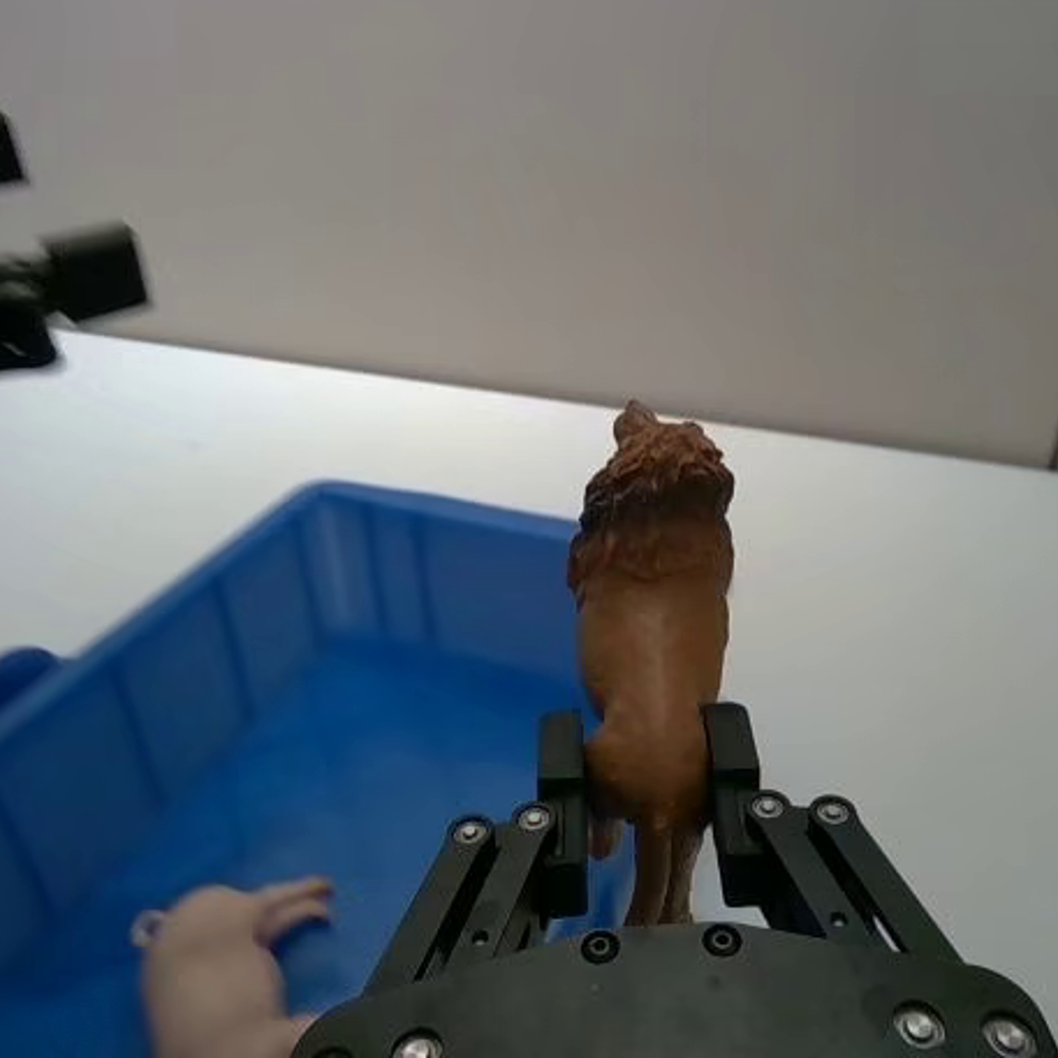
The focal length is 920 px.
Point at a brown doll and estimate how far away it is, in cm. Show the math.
Pixel: (658, 607)
Opposite edges: (582, 663), (723, 663)
Size in the image = 723 - 582 = 141 px
True size ≈ 2.6 cm
Depth = focal length × true size / size in the image = 920 × 2.6 / 141 = 17.0 cm
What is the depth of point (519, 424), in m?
0.584
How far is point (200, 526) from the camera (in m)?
0.478
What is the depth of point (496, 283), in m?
0.600
